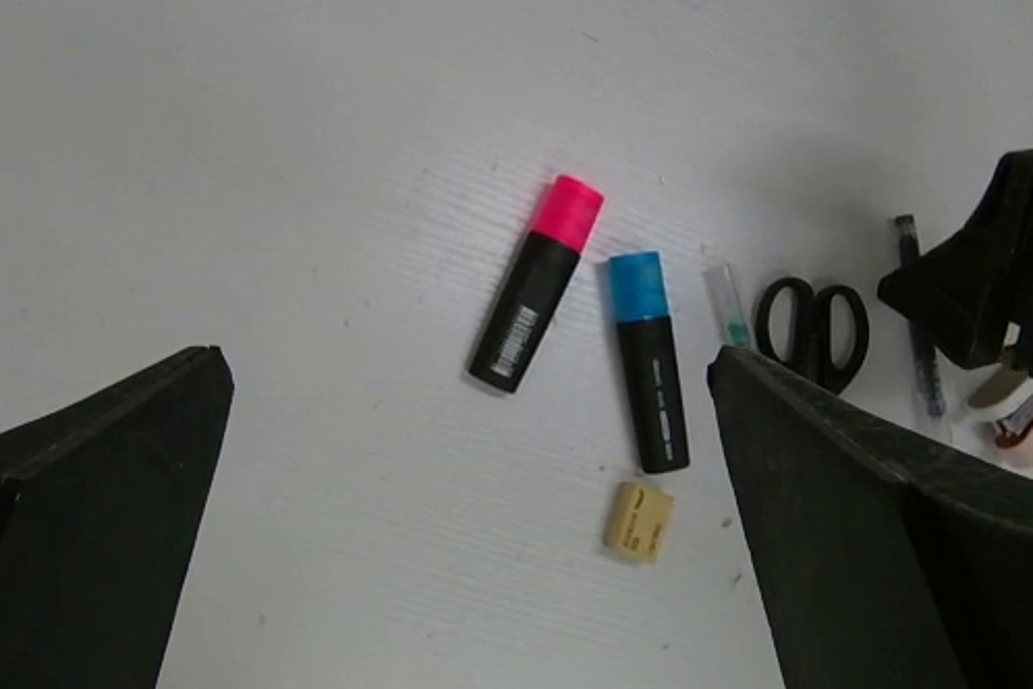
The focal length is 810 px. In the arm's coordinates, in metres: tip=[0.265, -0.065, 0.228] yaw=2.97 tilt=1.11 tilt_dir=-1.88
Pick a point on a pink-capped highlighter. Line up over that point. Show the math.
Pink-capped highlighter: pixel (563, 223)
Going straight down, the gripper lands at: (356, 410)
Error right in the image: about 0.090 m
Error up in the image: about 0.086 m
Image right, in the arm's axes = (cos(yaw), sin(yaw)) = (cos(2.97), sin(2.97)) = (-0.985, 0.171)
Image up, in the arm's axes = (-sin(yaw), cos(yaw)) = (-0.171, -0.985)
Move = error right * image right + error up * image up = 0.090 * (-0.985, 0.171) + 0.086 * (-0.171, -0.985) = (-0.103, -0.069) m
Goal = tip + move = (0.265, -0.065) + (-0.103, -0.069) = (0.162, -0.134) m
Distance to move = sqrt((-0.103)^2 + (-0.069)^2) = 0.124 m
Lined up before the move (within 0.02 m)? 0.124 >= 0.02, so no
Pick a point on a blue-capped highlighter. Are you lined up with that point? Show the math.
Blue-capped highlighter: pixel (641, 306)
Going straight down, the gripper lands at: (356, 410)
Error right in the image: about 0.130 m
Error up in the image: about 0.049 m
Image right, in the arm's axes = (cos(yaw), sin(yaw)) = (cos(2.97), sin(2.97)) = (-0.985, 0.171)
Image up, in the arm's axes = (-sin(yaw), cos(yaw)) = (-0.171, -0.985)
Move = error right * image right + error up * image up = 0.130 * (-0.985, 0.171) + 0.049 * (-0.171, -0.985) = (-0.136, -0.026) m
Goal = tip + move = (0.265, -0.065) + (-0.136, -0.026) = (0.129, -0.091) m
Distance to move = sqrt((-0.136)^2 + (-0.026)^2) = 0.138 m
Lined up (within 0.02 m)? 0.138 >= 0.02, so no
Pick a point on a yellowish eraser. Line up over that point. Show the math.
Yellowish eraser: pixel (641, 513)
Going straight down, the gripper lands at: (356, 410)
Error right in the image: about 0.130 m
Error up in the image: about -0.047 m
Image right, in the arm's axes = (cos(yaw), sin(yaw)) = (cos(2.97), sin(2.97)) = (-0.985, 0.171)
Image up, in the arm's axes = (-sin(yaw), cos(yaw)) = (-0.171, -0.985)
Move = error right * image right + error up * image up = 0.130 * (-0.985, 0.171) + (-0.047) * (-0.171, -0.985) = (-0.120, 0.069) m
Goal = tip + move = (0.265, -0.065) + (-0.120, 0.069) = (0.145, 0.004) m
Distance to move = sqrt((-0.120)^2 + 0.069^2) = 0.138 m
Lined up before the move (within 0.02 m)? 0.138 >= 0.02, so no
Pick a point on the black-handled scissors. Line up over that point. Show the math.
Black-handled scissors: pixel (807, 314)
Going straight down, the gripper lands at: (356, 410)
Error right in the image: about 0.227 m
Error up in the image: about 0.049 m
Image right, in the arm's axes = (cos(yaw), sin(yaw)) = (cos(2.97), sin(2.97)) = (-0.985, 0.171)
Image up, in the arm's axes = (-sin(yaw), cos(yaw)) = (-0.171, -0.985)
Move = error right * image right + error up * image up = 0.227 * (-0.985, 0.171) + 0.049 * (-0.171, -0.985) = (-0.232, -0.009) m
Goal = tip + move = (0.265, -0.065) + (-0.232, -0.009) = (0.033, -0.074) m
Distance to move = sqrt((-0.232)^2 + (-0.009)^2) = 0.232 m
Lined up before the move (within 0.02 m)? 0.232 >= 0.02, so no
